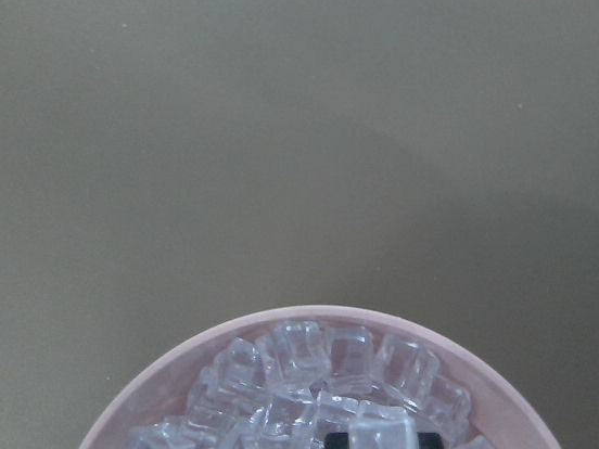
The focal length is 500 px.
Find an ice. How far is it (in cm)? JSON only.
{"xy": [293, 350], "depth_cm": 21.4}
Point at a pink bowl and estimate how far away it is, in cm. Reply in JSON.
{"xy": [502, 415], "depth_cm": 21.9}
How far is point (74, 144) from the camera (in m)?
0.30
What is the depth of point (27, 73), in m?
0.30
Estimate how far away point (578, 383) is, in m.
0.27
